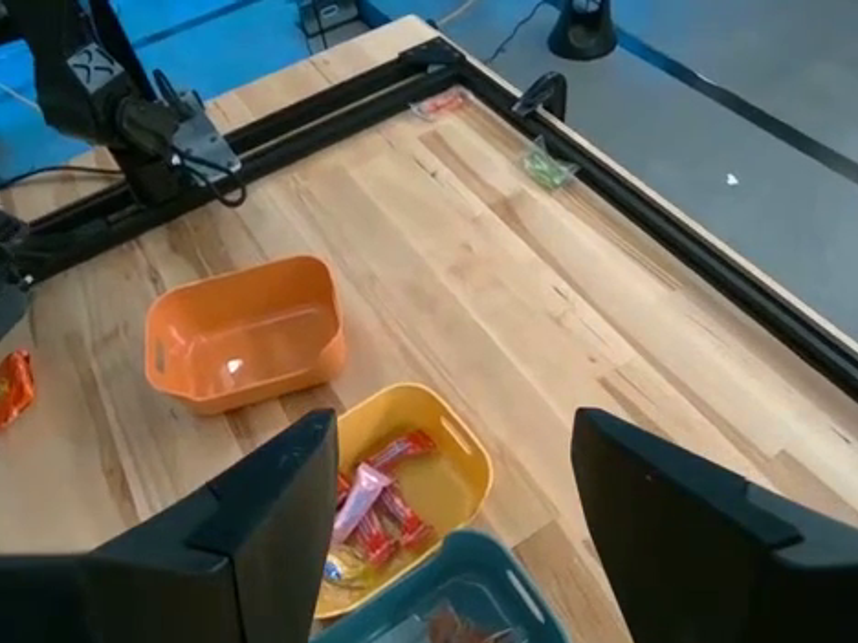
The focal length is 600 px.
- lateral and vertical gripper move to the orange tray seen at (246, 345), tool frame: Left: 154 millimetres and down: 142 millimetres
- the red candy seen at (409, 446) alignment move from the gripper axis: Left: 9 millimetres and down: 177 millimetres
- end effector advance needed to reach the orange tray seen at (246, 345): 398 millimetres
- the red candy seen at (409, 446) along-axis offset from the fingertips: 286 millimetres
